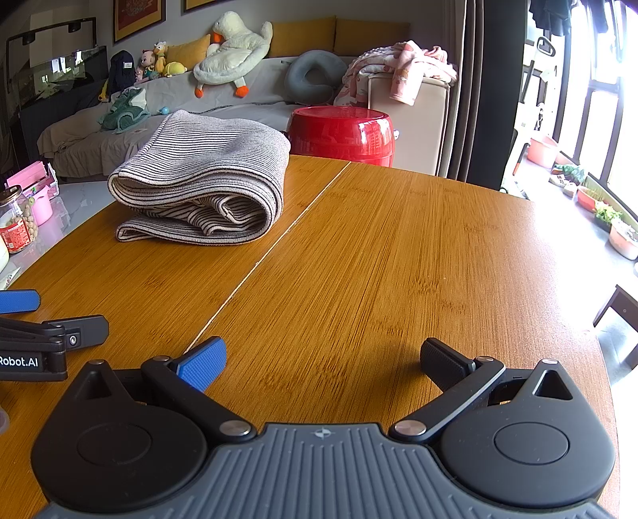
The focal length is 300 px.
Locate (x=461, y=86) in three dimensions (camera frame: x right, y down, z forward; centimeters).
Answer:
(47.8, -63.3, 80.1)

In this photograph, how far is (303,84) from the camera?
4.064 ft

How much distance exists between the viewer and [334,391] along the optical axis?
13.8 centimetres

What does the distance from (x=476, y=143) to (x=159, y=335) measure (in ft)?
4.737

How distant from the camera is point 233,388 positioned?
0.137 meters

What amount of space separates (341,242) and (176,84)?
6.524ft

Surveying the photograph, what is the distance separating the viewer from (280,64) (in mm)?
1287

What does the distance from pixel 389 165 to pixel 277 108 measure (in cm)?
84.4

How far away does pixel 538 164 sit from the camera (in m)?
2.486

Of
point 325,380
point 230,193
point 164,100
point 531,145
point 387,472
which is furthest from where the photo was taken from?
point 531,145

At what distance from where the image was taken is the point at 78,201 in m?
0.639

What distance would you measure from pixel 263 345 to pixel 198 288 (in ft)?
0.231

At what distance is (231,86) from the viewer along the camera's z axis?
1.407 meters

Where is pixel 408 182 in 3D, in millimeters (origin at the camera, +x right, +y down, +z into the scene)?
(105, -108, 344)

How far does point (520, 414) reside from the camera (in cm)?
5.3

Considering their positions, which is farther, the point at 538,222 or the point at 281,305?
the point at 538,222

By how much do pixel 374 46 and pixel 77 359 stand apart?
1707 millimetres

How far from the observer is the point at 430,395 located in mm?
134

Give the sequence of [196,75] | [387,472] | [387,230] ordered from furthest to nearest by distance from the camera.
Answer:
1. [196,75]
2. [387,230]
3. [387,472]

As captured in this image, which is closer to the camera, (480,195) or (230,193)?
(230,193)

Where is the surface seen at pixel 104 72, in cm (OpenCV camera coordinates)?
(-193.4, -175.0, 163.8)

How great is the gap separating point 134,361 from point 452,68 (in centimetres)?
110.7

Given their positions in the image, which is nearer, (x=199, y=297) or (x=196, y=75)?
(x=199, y=297)
